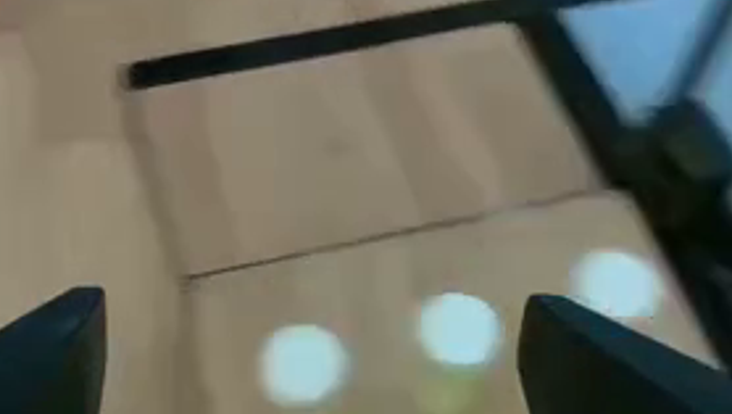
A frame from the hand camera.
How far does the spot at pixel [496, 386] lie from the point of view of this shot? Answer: 13.7 in
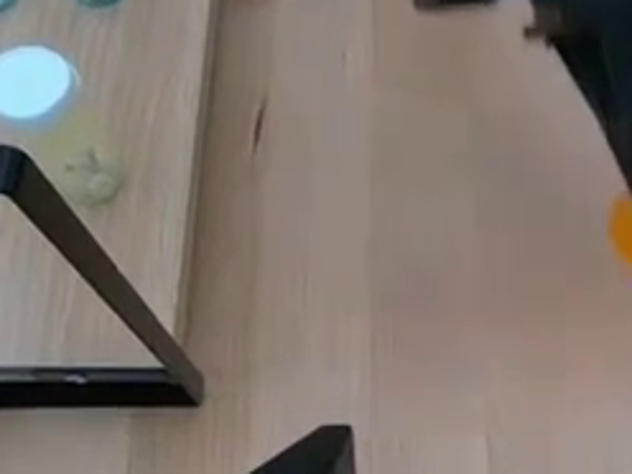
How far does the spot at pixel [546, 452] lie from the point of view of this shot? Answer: 12.6 in
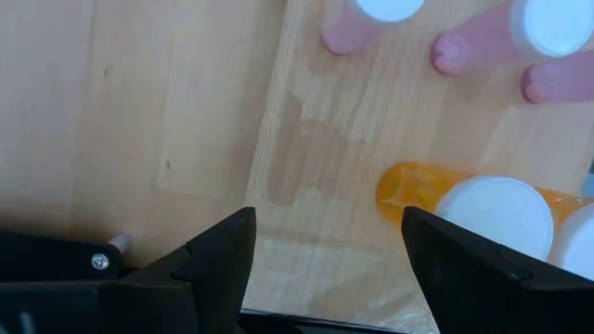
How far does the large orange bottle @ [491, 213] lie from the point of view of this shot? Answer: 4.2 in
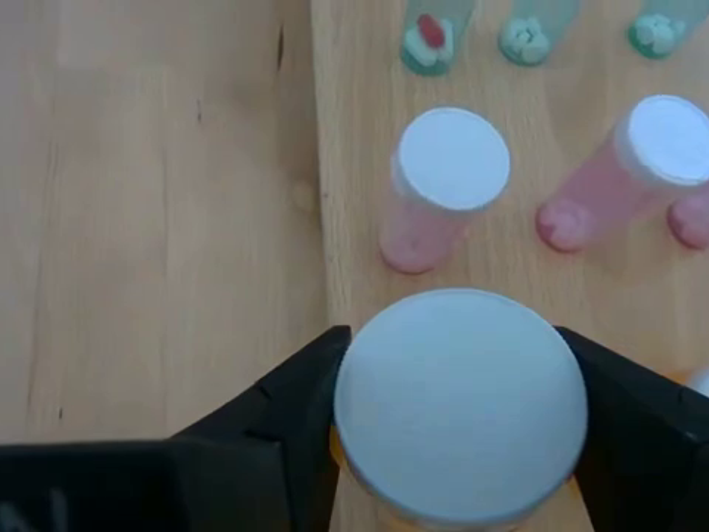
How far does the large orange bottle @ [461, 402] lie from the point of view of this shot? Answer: 3.3 in
